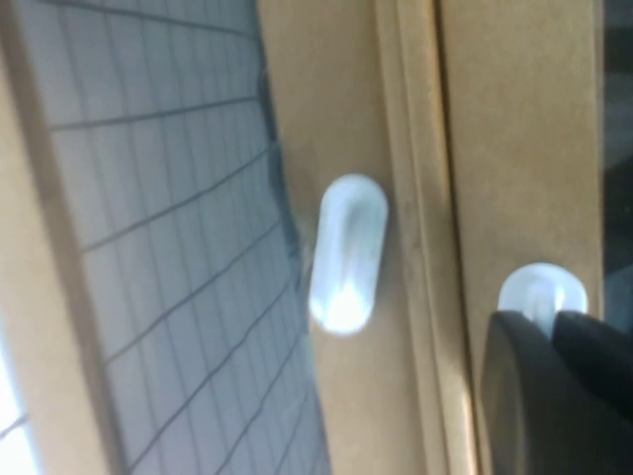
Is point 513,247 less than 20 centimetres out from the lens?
yes
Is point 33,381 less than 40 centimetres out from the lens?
yes
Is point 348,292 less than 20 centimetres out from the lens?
yes
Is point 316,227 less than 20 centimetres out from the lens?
yes
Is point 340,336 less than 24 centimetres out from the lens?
yes
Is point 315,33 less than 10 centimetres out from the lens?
no
